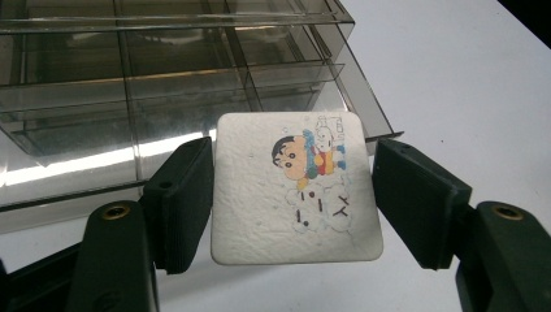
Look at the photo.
- the spot at pixel (222, 18) distance to camera (inches): 6.7
- measured depth of the spot at pixel (306, 104) (inches): 7.6
- the spot at pixel (434, 50) camera distance (inches): 15.5
- the spot at pixel (306, 104) → the spot at pixel (300, 24) length (inches): 2.1
- depth at the spot at pixel (269, 69) (inches): 7.6
- Euclidean the spot at pixel (295, 289)–the spot at pixel (222, 18) (inches): 7.3
- the spot at pixel (295, 289) camera distance (inches): 7.9
